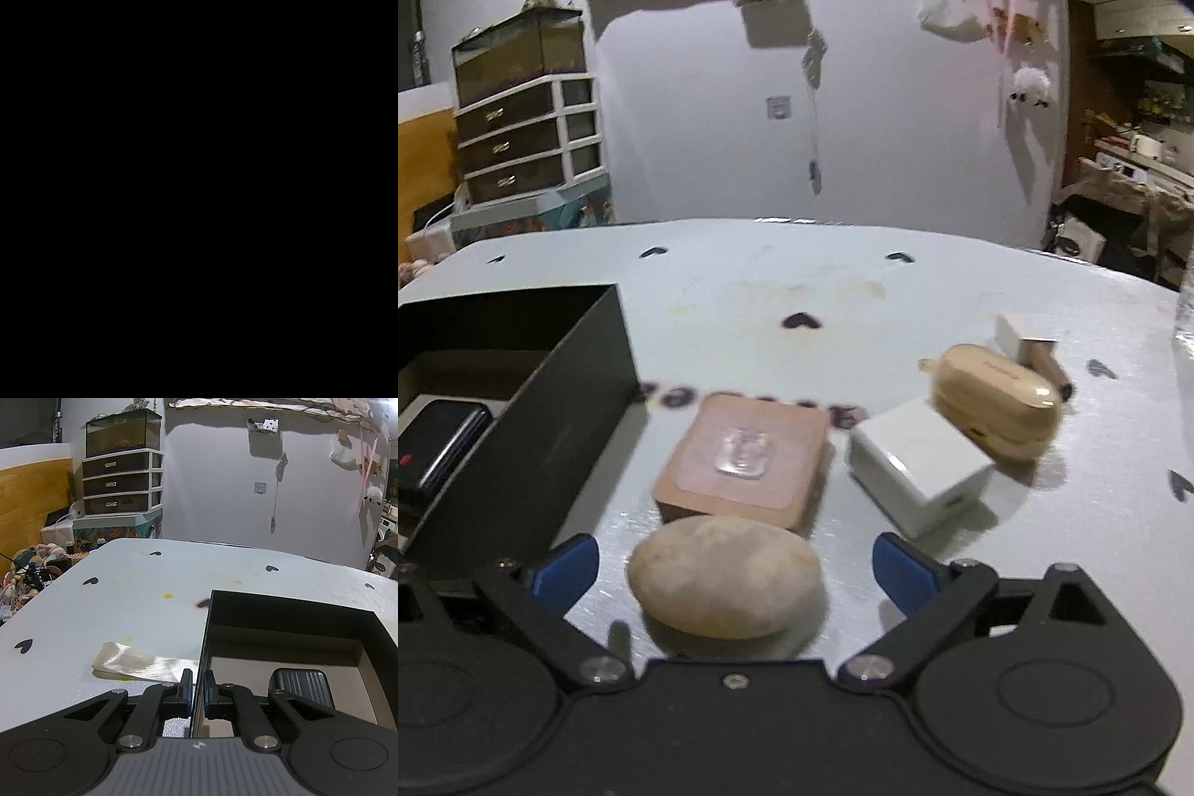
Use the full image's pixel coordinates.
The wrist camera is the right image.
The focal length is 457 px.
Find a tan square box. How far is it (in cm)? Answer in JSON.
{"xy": [742, 460], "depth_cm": 19.8}
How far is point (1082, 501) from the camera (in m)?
0.177
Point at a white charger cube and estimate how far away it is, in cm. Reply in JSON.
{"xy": [917, 466], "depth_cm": 17.1}
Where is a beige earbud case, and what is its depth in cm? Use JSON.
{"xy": [997, 399], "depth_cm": 19.0}
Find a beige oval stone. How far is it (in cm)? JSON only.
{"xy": [727, 585], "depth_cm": 13.9}
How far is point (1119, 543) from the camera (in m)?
0.155
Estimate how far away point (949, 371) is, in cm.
20.8
